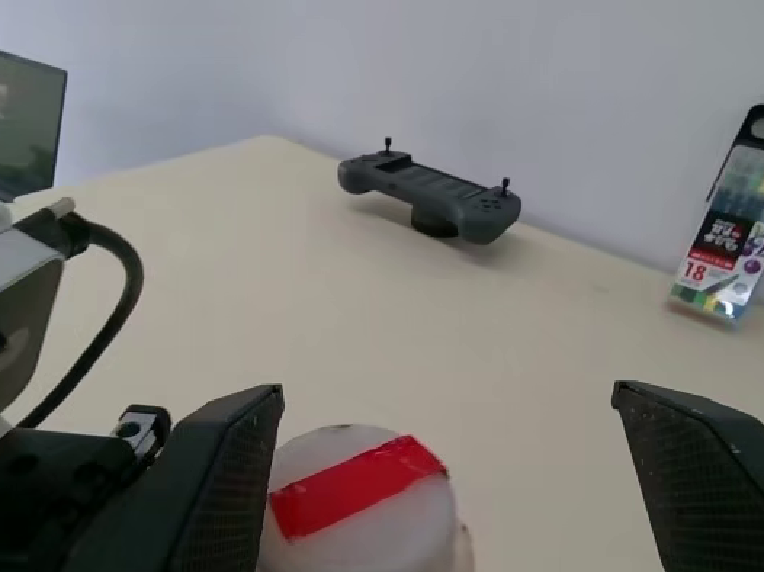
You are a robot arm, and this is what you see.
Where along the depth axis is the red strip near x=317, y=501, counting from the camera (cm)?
9.8 cm
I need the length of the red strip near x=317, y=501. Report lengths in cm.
3.1 cm
